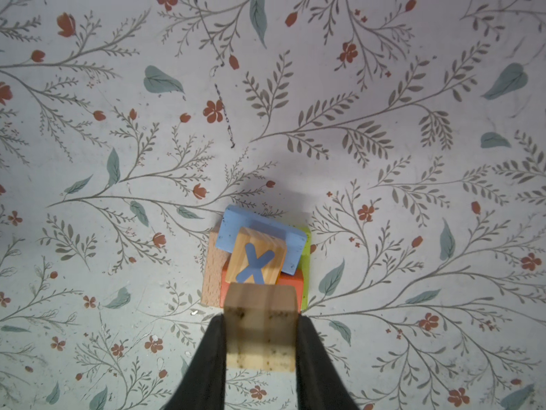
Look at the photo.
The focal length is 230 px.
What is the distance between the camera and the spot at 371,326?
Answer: 20.6cm
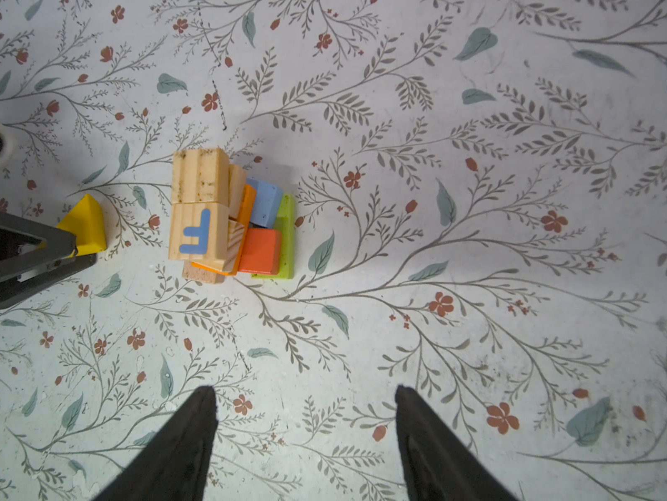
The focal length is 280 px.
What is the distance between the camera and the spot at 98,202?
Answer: 23.6cm
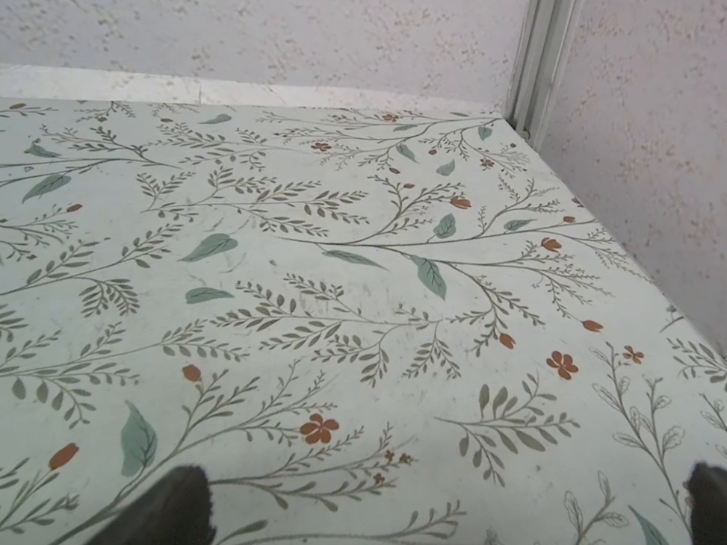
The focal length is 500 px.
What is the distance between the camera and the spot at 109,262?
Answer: 30.1cm
